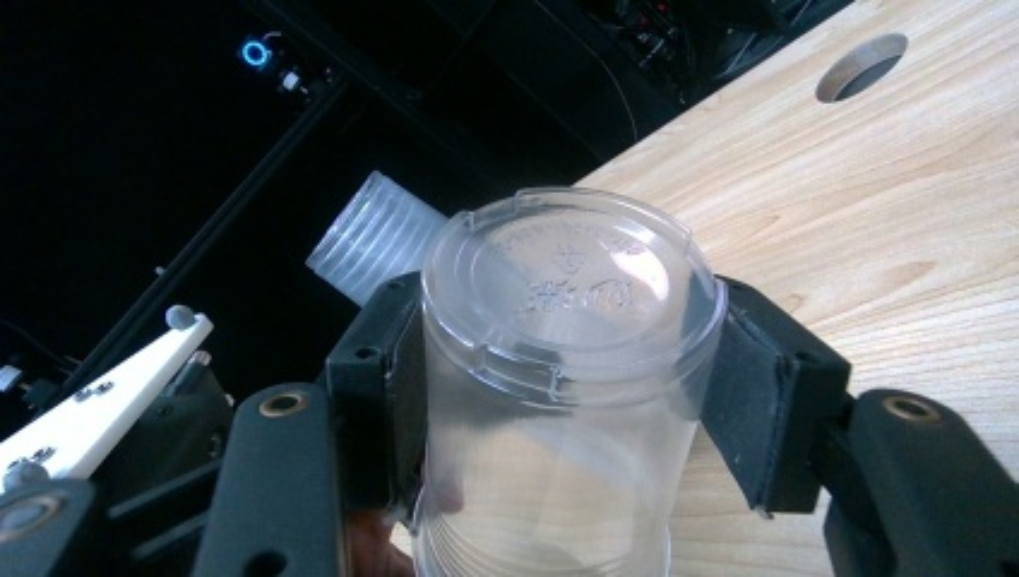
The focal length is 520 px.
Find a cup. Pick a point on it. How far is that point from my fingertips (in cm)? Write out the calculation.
Where the fingertips would meet: pixel (549, 327), depth ≈ 11.2 cm
Cup: pixel (575, 296), depth ≈ 9.5 cm
Ahead = object depth − fingertip depth = 9.5 − 11.2 = -1.7 cm
Right of the fingertips ≈ 0.3 cm
Down from the fingertips ≈ -0.7 cm
Total distance = √(ahead² + right² + down²) = √((-1.7)² + 0.3² + (-0.7)²) = 1.9 cm
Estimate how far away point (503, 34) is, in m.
1.370
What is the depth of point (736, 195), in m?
0.332
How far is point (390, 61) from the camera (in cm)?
142.9
